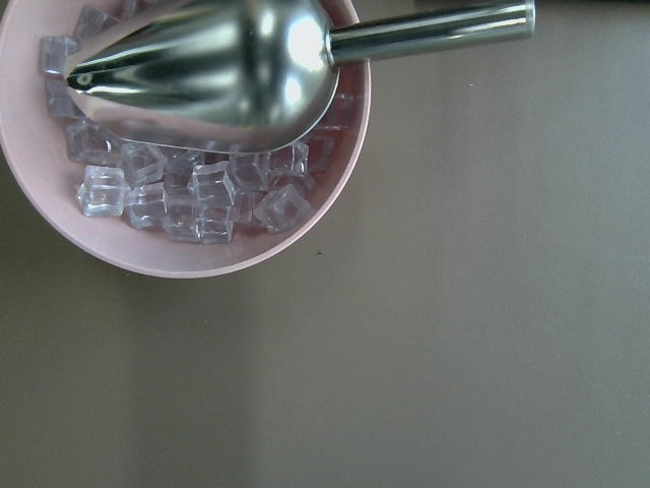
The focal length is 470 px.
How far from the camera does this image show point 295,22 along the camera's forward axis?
8.92 inches

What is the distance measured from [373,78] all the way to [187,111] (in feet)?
0.497

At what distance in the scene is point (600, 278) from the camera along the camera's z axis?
1.149 feet

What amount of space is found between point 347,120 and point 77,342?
0.846ft

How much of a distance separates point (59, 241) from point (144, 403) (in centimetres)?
13.6

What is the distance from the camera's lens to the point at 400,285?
35.0 cm

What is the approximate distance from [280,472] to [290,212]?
206 mm

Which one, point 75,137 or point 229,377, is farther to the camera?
point 229,377

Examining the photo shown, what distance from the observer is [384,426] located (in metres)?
0.355

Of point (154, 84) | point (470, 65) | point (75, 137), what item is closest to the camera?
point (154, 84)

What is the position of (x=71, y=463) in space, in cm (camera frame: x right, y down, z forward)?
(-19.3, 16.7, 35.5)

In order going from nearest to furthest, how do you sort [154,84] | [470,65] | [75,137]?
[154,84]
[75,137]
[470,65]

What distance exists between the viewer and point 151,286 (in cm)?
34.9

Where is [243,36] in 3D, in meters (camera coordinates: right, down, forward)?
(-0.040, -0.101, 0.229)

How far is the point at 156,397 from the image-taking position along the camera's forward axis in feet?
1.158

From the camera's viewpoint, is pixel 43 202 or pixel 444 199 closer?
pixel 43 202

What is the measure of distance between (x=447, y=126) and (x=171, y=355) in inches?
10.47

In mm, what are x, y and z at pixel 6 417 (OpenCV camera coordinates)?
(-242, 132, 353)

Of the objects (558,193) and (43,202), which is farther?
(558,193)

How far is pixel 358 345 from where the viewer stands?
0.352m

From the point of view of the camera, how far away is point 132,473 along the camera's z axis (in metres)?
0.356

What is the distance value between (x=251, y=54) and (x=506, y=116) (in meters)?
0.204

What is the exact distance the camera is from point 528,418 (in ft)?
1.165
